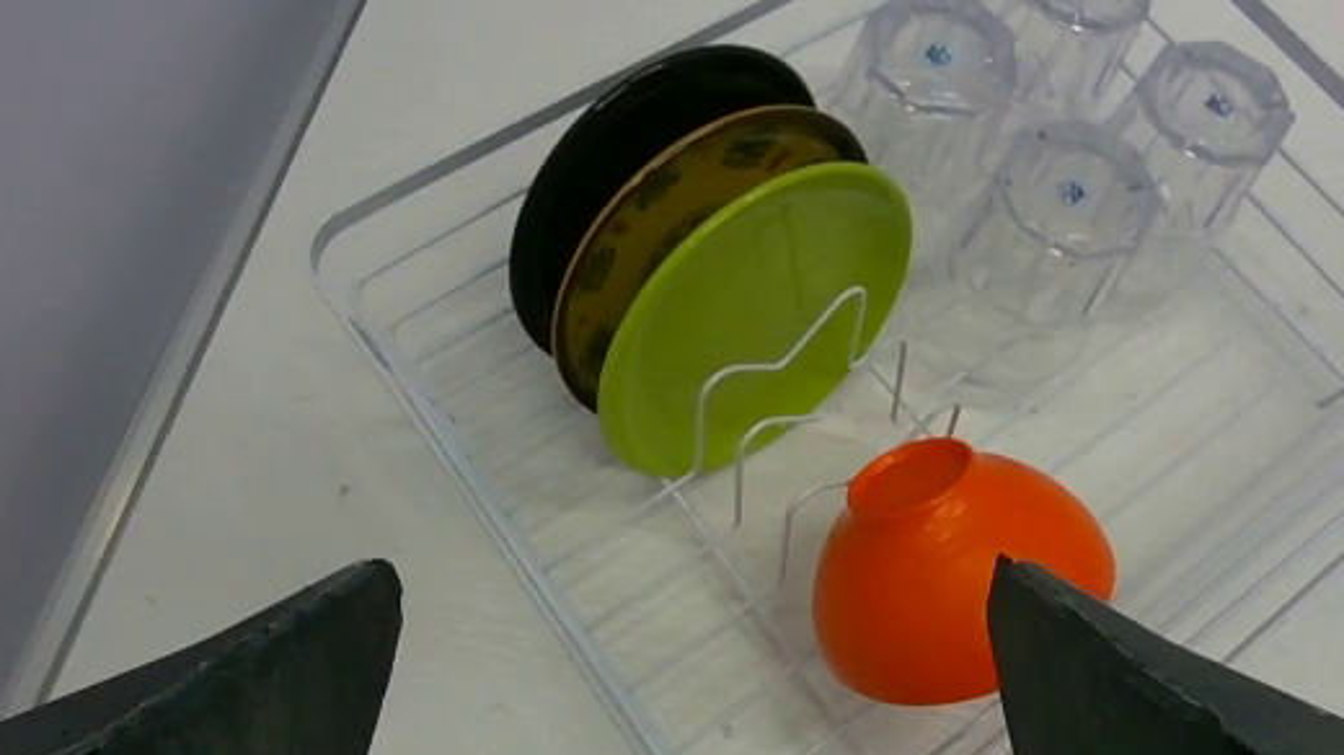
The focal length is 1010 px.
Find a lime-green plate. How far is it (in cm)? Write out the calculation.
Position in the image: (743, 288)
Endpoints: (618, 455), (892, 181)
Size in pixels = sqrt((892 - 618)^2 + (455 - 181)^2) = 387 px
True size ≈ 14.5 cm
Distance from the camera = focal length * true size / size in pixels = 1010 * 14.5 / 387 = 37.8 cm
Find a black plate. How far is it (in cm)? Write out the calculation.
Position in the image: (675, 94)
Endpoints: (509, 284), (759, 51)
Size in pixels = sqrt((759 - 509)^2 + (284 - 51)^2) = 342 px
True size ≈ 12.5 cm
Distance from the camera = focal length * true size / size in pixels = 1010 * 12.5 / 342 = 36.9 cm
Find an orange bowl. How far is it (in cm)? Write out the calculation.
Position in the image: (921, 533)
Endpoints: (827, 663), (1050, 479)
Size in pixels = sqrt((1050 - 827)^2 + (663 - 479)^2) = 289 px
True size ≈ 10.3 cm
Distance from the camera = focal length * true size / size in pixels = 1010 * 10.3 / 289 = 36.0 cm
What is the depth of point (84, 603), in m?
0.408
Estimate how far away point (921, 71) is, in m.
0.406
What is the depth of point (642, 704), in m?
0.409
